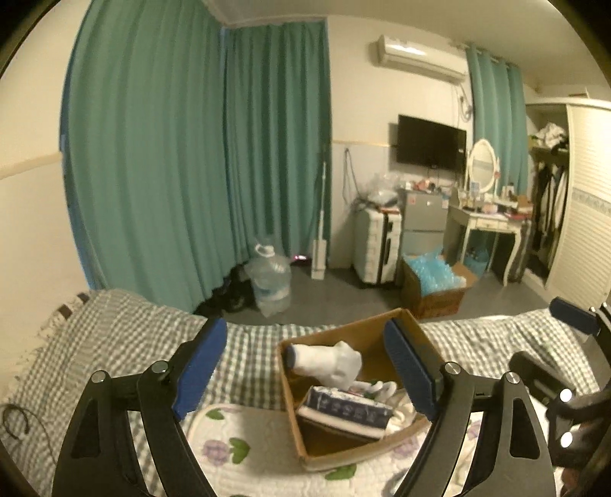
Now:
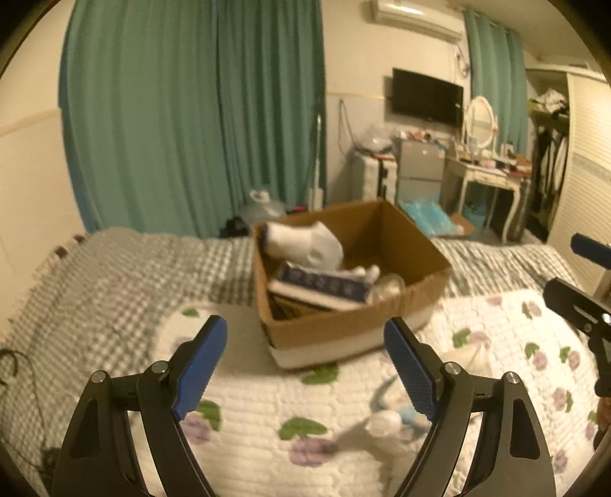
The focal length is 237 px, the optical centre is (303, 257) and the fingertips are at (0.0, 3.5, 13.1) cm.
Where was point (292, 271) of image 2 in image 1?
[320, 399]
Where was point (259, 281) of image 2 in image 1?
[288, 403]
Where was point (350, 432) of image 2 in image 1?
out of view
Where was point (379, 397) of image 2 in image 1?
[390, 488]
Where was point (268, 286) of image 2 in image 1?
[297, 411]
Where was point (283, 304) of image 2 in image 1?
[311, 425]
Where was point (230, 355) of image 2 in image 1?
[261, 459]
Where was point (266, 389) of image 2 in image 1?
[294, 485]
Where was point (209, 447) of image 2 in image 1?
out of view
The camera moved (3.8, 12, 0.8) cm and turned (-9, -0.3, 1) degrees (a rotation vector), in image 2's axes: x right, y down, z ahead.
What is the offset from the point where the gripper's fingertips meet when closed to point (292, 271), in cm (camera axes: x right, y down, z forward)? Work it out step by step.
In image 1: (320, 399)
Lens distortion: too large to triangulate
Depth ≈ 28.0 cm
Right of the camera = (x - centre x) · depth / focal length = (292 - 303) · 28.0 / 237 = -1.3 cm
Down from the camera = (y - centre y) · depth / focal length = (271 - 257) · 28.0 / 237 = 1.7 cm
Offset = (right, down, depth) - fingertips = (-1.3, 1.7, 28.0) - (0.0, 3.5, 13.1) = (-1.3, -1.8, 14.9) cm
Is that point where the fingertips would close? no
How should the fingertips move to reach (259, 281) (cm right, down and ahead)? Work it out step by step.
In image 1: (288, 403)
Lens distortion: too large to triangulate
Depth ≈ 25.4 cm
Right of the camera = (x - centre x) · depth / focal length = (259 - 303) · 25.4 / 237 = -4.7 cm
Down from the camera = (y - centre y) · depth / focal length = (281 - 257) · 25.4 / 237 = 2.6 cm
Offset = (right, down, depth) - fingertips = (-4.7, 2.6, 25.4) - (0.0, 3.5, 13.1) = (-4.7, -0.9, 12.3) cm
Is that point where the fingertips would close? no
